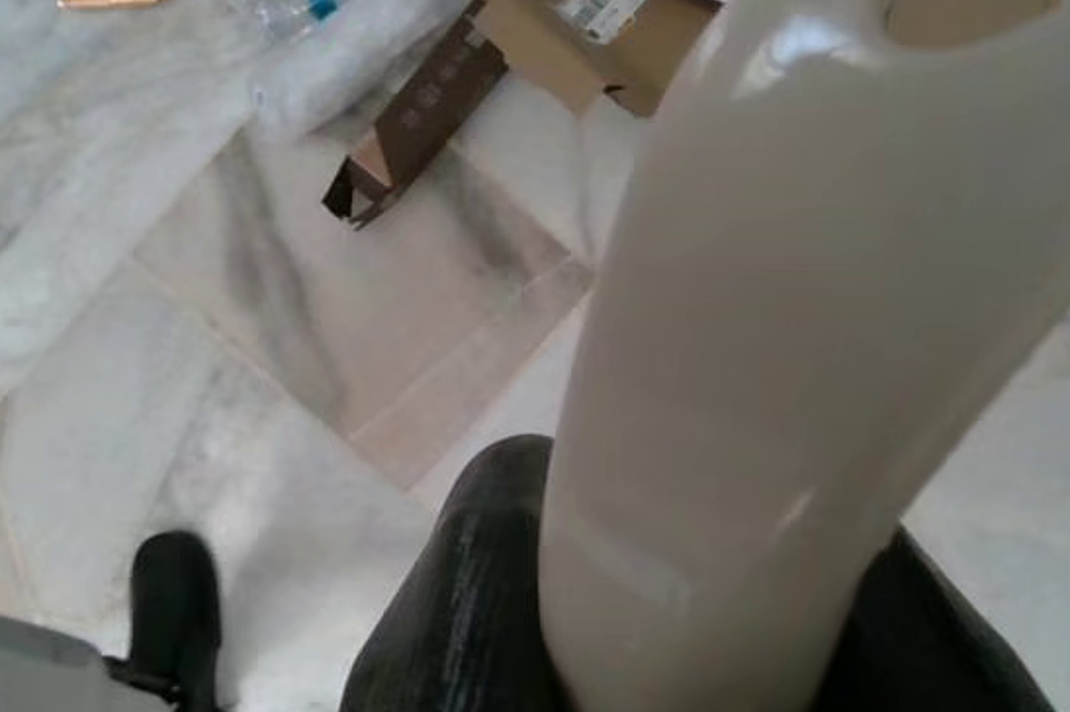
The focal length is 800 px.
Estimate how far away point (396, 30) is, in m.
0.672
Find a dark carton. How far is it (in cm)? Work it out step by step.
Position in the image: (409, 126)
Edges: (394, 95), (448, 140)
Span in the image = sqrt((448 - 394)**2 + (140 - 95)**2) = 70 px
Physical span ~ 5.6 cm
Depth = focal length * physical span / span in the image = 800 * 5.6 / 70 = 64.0 cm
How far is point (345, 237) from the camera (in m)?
0.689
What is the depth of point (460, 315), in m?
0.685
